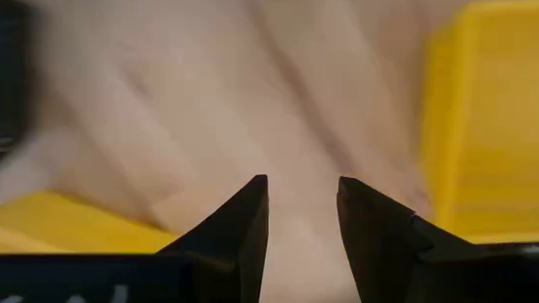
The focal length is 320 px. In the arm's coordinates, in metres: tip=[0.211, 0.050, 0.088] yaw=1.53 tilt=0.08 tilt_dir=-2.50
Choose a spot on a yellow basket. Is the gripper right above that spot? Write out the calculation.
Yellow basket: pixel (508, 108)
Spot straight below the gripper: (302, 113)
Offset right in the image: about 0.130 m
Offset up in the image: about 0.005 m
Image right, in the arm's axes = (cos(yaw), sin(yaw)) = (cos(1.53), sin(1.53)) = (0.041, 0.999)
Image up, in the arm's axes = (-sin(yaw), cos(yaw)) = (-0.999, 0.041)
Move = offset right * image right + offset up * image up = 0.130 * (0.041, 0.999) + 0.005 * (-0.999, 0.041) = (0.000, 0.130) m
Goal = tip + move = (0.211, 0.050) + (0.000, 0.130) = (0.211, 0.180) m
Distance to move = sqrt(0.000^2 + 0.130^2) = 0.130 m
Lined up (within 0.02 m)? 0.130 >= 0.02, so no
